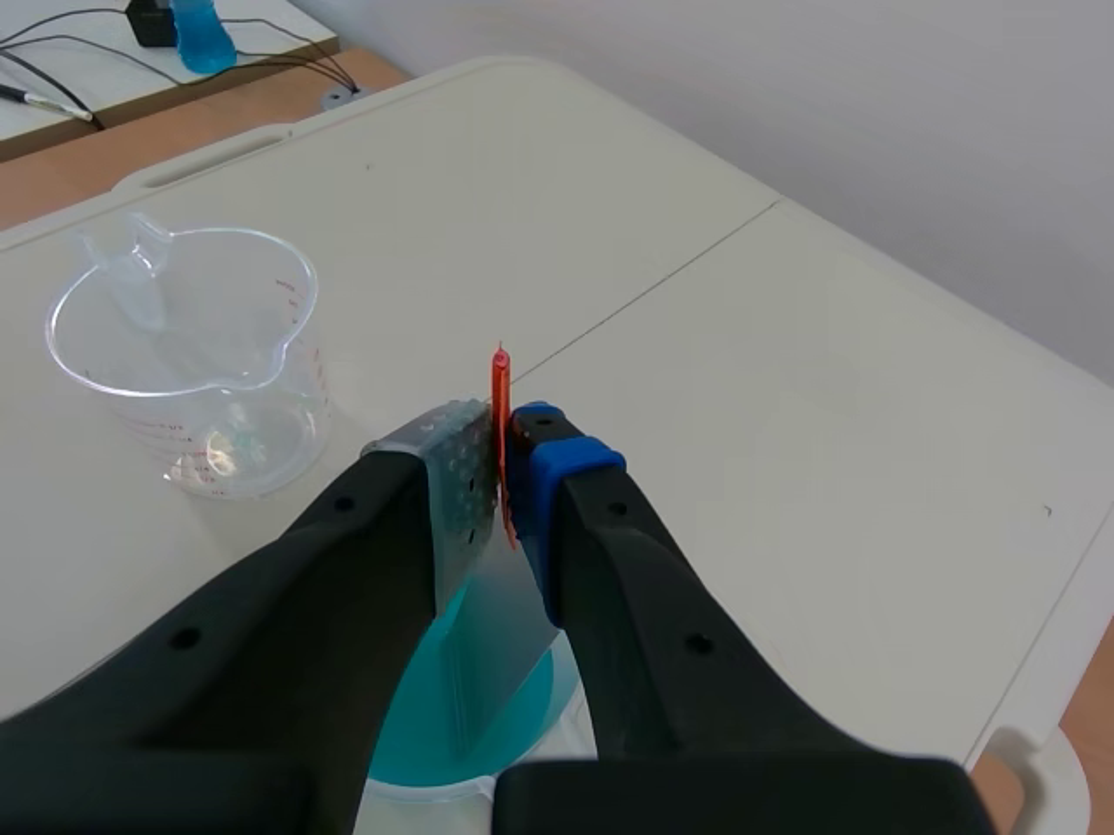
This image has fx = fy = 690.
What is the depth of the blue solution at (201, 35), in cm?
85.1
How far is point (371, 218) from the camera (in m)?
0.427
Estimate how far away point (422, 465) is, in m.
0.102
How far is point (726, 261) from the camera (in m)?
0.434
